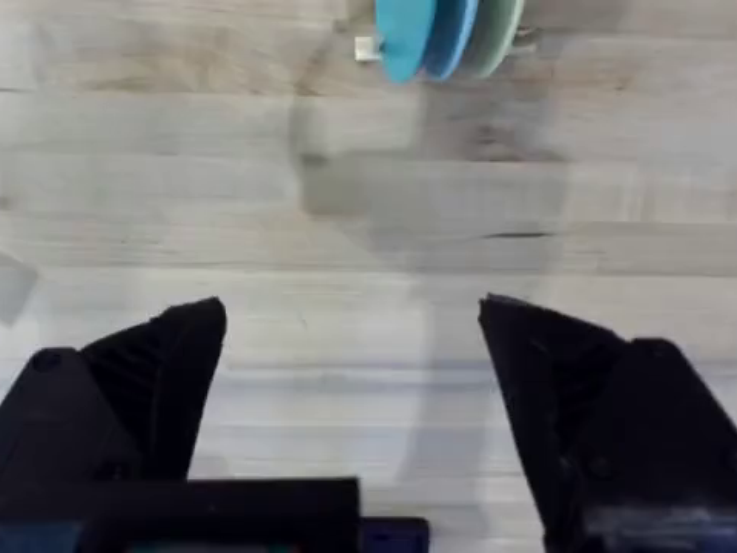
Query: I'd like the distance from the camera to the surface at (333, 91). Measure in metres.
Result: Looks like 0.412 meters.
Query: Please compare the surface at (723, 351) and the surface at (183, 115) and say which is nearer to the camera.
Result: Closer: the surface at (183, 115)
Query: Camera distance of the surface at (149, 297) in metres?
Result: About 0.456 meters from the camera.
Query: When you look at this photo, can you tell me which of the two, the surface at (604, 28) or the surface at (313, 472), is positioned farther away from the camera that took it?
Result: The surface at (313, 472) is deeper.
